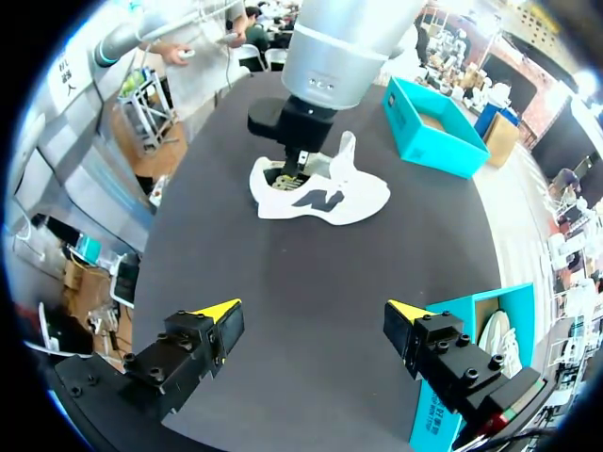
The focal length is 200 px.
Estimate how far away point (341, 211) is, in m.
0.390
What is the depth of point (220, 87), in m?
0.690
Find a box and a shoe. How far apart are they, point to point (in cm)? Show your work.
Box: at (455, 150), depth ≈ 43.7 cm
Shoe: at (337, 193), depth ≈ 36.1 cm
Offset across the image ≈ 40.5 cm
Depth offset = 43.7 − 36.1 = 7.6 cm
Straight-line distance = √(offset across the image² + depth offset²) = √(40.5² + 7.6²) = 41.2 cm
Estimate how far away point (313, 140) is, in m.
0.237
